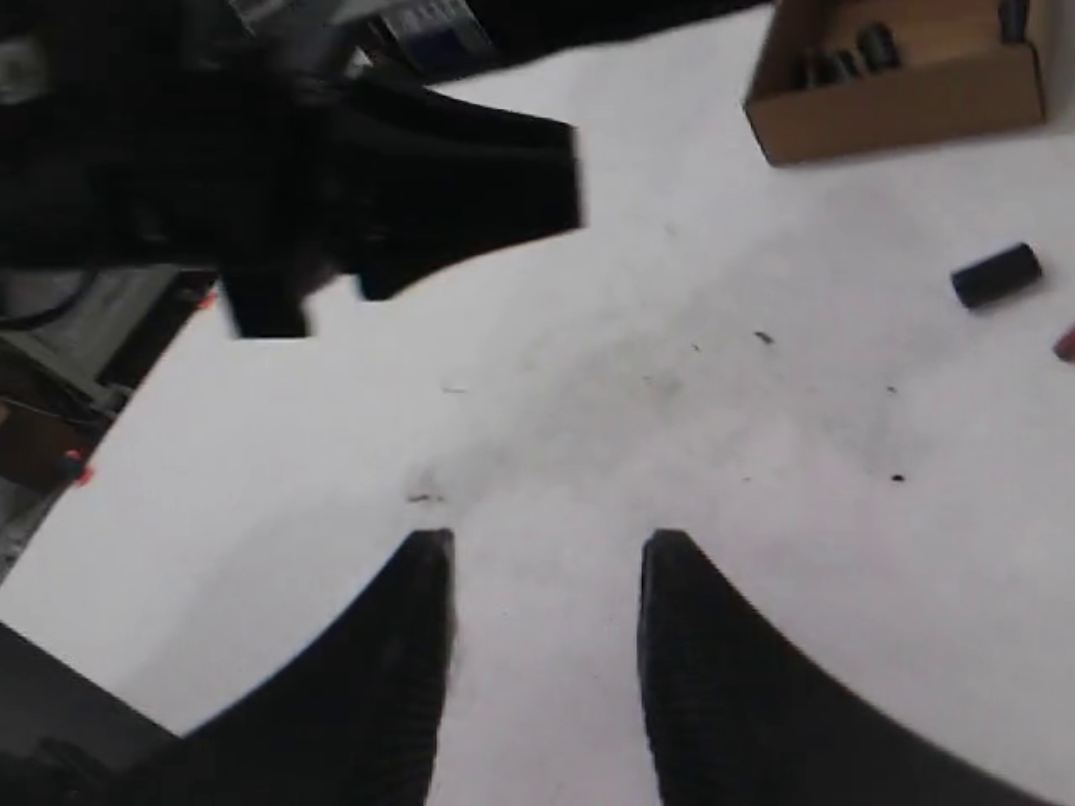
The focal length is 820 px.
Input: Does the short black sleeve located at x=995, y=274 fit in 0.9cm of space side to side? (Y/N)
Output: N
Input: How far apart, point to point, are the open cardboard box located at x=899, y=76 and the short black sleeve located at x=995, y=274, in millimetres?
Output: about 133mm
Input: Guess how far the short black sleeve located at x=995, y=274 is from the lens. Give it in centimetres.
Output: about 38.6cm
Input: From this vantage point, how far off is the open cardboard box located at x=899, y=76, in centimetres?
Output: about 45.0cm
